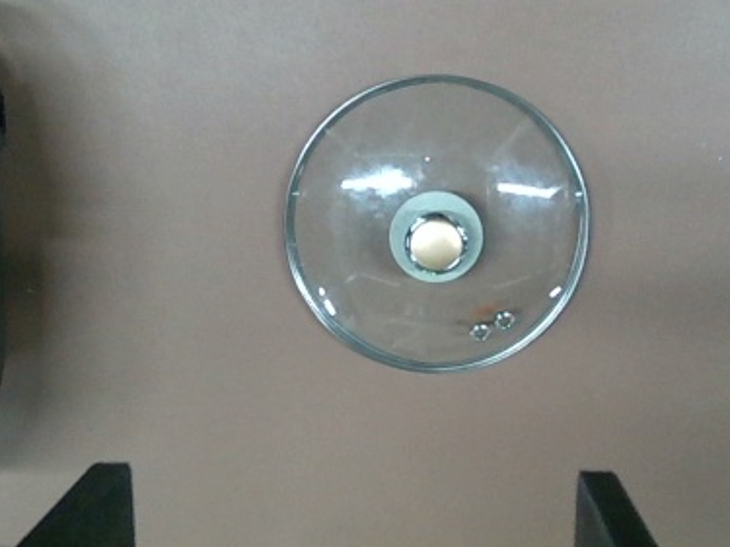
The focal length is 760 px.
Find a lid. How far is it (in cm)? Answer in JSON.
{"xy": [438, 203], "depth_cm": 56.0}
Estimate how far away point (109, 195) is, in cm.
60.9
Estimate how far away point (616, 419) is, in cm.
62.4
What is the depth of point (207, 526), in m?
0.658
